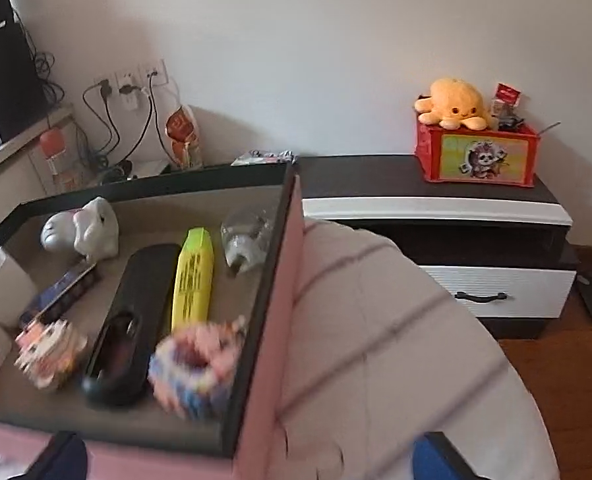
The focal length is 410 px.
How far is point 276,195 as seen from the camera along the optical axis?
12.76 inches

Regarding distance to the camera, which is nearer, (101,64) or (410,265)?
(410,265)

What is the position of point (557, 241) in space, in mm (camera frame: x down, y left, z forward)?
(-32, -706, 938)

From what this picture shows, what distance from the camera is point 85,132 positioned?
4.141 ft

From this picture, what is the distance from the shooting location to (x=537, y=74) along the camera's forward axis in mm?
1039

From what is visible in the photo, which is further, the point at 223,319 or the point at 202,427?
the point at 223,319

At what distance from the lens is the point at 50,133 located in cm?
98.5

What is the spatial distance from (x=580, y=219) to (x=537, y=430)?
1476 mm

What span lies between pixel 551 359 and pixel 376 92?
0.94 m

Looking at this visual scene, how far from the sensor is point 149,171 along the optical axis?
1.25 m

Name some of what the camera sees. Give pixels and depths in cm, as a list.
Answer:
- white figurine (84,232): 29.8 cm
- yellow highlighter (193,281): 26.7 cm
- low cabinet (434,202): 98.1 cm
- black case (124,327): 23.8 cm

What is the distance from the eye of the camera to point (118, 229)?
34.2cm

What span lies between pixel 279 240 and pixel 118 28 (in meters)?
1.21

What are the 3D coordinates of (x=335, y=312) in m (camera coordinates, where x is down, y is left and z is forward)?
(0.044, -0.025, 0.248)

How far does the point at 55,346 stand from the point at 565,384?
121.9 cm

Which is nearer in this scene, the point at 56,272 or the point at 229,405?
the point at 229,405

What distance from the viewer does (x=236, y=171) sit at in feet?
1.05

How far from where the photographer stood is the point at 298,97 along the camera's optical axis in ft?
3.91
